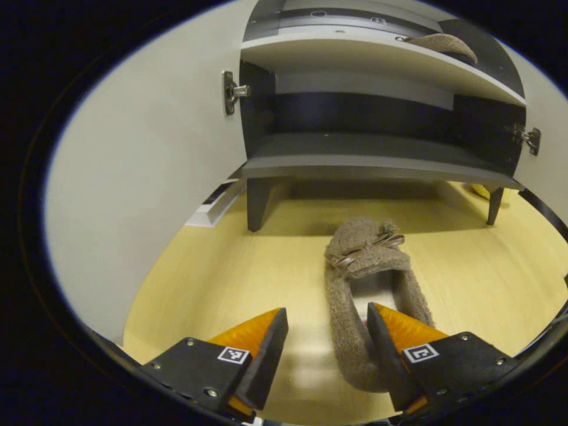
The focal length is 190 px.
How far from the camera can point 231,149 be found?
0.214 metres

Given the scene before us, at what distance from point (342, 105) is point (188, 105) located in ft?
1.202

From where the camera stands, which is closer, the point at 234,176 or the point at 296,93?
the point at 234,176

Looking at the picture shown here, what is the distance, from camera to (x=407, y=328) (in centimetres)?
7.8

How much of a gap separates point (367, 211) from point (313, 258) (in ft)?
0.490

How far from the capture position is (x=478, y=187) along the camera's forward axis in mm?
263

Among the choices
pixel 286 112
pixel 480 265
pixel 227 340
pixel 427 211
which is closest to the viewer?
pixel 227 340

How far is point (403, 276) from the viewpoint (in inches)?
6.22

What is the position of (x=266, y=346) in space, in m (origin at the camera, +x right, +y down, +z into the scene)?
(-0.015, 0.087, 0.084)

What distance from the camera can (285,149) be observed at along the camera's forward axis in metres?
0.283

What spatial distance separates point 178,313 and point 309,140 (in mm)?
387

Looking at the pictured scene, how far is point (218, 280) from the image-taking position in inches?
9.95

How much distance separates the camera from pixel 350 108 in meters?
0.359

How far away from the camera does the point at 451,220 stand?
25.7cm

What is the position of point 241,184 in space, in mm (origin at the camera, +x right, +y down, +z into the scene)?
(-108, -81, 465)

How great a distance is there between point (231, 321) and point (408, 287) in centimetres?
20.9

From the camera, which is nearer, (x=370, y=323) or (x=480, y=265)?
(x=370, y=323)

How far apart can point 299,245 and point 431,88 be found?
537mm

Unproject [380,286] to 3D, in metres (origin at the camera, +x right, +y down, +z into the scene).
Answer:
(0.108, 0.097, 0.182)

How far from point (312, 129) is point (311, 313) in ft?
1.372

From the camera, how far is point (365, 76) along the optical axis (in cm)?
30.4

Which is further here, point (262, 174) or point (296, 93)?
point (296, 93)

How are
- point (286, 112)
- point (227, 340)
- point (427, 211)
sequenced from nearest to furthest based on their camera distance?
point (227, 340), point (427, 211), point (286, 112)
